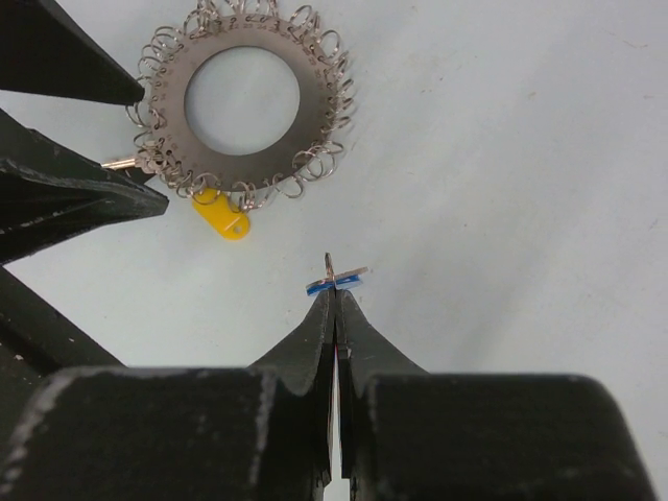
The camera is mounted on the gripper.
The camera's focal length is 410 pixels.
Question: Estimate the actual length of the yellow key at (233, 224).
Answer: 0.044 m.

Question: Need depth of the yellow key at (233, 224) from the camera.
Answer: 0.288 m.

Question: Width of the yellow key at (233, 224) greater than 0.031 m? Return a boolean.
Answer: False

